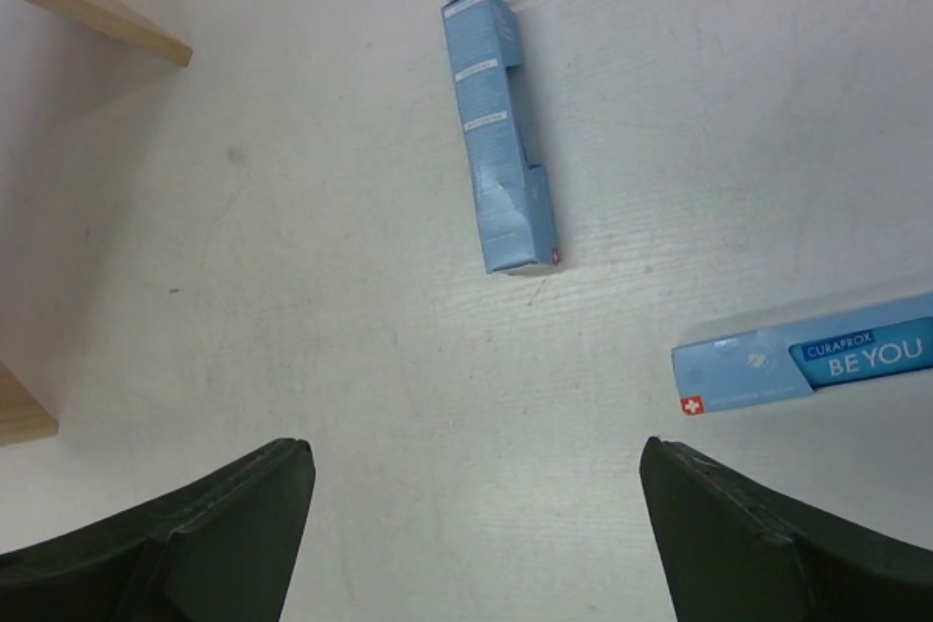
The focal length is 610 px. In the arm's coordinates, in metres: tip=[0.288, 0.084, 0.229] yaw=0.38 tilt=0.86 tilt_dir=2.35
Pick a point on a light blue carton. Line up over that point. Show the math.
Light blue carton: pixel (915, 333)
Spot straight below the gripper: (632, 359)
Offset right in the image ≈ 0.134 m
Offset up in the image ≈ 0.020 m
Image right, in the arm's axes = (cos(yaw), sin(yaw)) = (cos(0.38), sin(0.38)) = (0.929, 0.371)
Image up, in the arm's axes = (-sin(yaw), cos(yaw)) = (-0.371, 0.929)
Move = offset right · image right + offset up · image up = 0.134 · (0.929, 0.371) + 0.020 · (-0.371, 0.929) = (0.117, 0.068) m
New position = tip + move = (0.288, 0.084) + (0.117, 0.068) = (0.405, 0.152) m
Distance to move = √(0.117² + 0.068²) = 0.135 m
Lined up to begin with (within 0.02 m)? 0.135 ≥ 0.02, so no
